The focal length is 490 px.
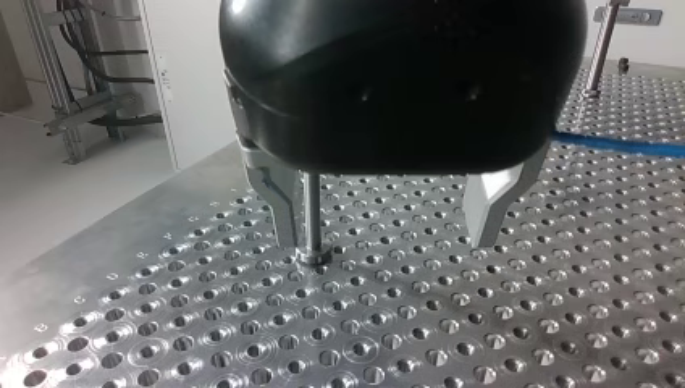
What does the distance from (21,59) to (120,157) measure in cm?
78.9

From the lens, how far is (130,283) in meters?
0.246

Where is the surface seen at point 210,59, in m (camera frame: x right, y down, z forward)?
(-0.406, -0.444, 1.456)

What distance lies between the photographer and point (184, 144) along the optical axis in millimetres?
1682

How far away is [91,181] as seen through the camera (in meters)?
1.712

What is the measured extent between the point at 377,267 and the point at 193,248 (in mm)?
102

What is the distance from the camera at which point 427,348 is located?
211 millimetres

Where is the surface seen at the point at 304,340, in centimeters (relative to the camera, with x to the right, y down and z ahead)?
(-1.9, 5.7, 21.5)

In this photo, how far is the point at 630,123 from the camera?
0.431 m

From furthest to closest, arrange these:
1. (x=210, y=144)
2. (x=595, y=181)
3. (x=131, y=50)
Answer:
(x=131, y=50) → (x=210, y=144) → (x=595, y=181)

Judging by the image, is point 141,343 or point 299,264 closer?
point 141,343

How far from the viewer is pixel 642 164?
1.191 ft

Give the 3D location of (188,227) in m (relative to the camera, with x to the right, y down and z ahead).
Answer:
(-0.094, 0.011, 0.289)

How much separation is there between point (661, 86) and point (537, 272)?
390 millimetres

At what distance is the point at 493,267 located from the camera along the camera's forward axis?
260mm

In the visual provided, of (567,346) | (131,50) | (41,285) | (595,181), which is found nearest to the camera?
(567,346)

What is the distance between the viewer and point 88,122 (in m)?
1.827

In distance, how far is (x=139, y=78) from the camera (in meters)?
1.886

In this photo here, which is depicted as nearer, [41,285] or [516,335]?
[516,335]

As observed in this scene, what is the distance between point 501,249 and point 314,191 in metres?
0.112

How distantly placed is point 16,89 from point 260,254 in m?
2.489

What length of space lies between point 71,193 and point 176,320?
1659 mm

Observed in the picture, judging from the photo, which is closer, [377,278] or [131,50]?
[377,278]
